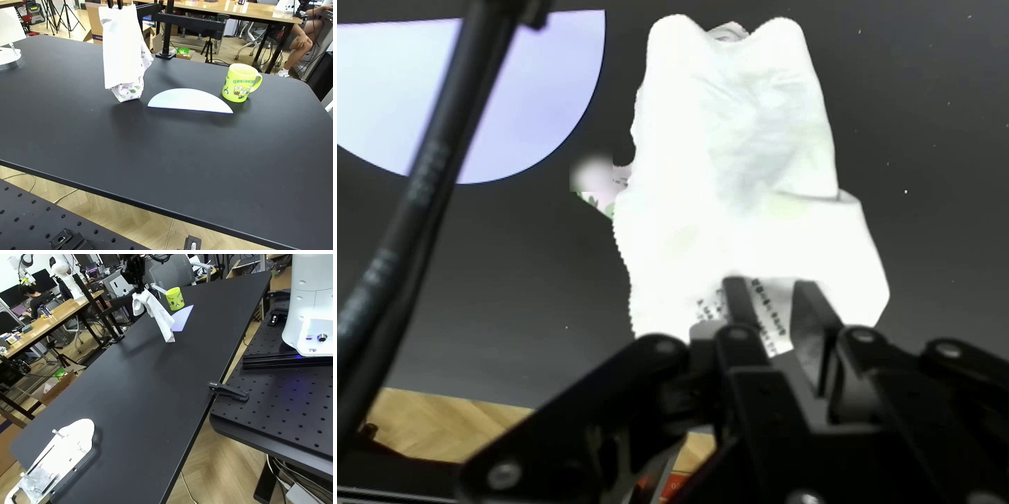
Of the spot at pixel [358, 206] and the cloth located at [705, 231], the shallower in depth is the cloth located at [705, 231].
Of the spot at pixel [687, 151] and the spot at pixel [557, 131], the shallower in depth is the spot at pixel [687, 151].
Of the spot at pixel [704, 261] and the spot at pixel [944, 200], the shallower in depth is the spot at pixel [704, 261].
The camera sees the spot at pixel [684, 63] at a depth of 20.0 cm.
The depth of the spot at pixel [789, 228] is 17.9 cm.
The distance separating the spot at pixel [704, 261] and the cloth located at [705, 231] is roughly 1.1 cm.
